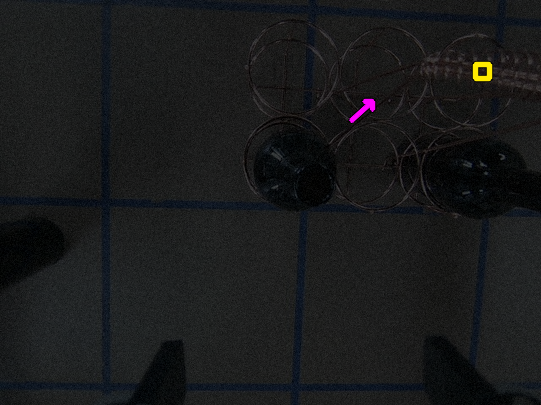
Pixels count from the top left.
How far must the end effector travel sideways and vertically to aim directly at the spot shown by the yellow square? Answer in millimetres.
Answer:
right: 78 mm / up: 114 mm
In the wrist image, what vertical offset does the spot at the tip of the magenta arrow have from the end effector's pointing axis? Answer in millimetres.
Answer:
up: 152 mm
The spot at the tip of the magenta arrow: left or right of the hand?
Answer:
right
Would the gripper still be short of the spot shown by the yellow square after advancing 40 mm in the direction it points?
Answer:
no
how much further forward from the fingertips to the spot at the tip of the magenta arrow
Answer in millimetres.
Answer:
336 mm
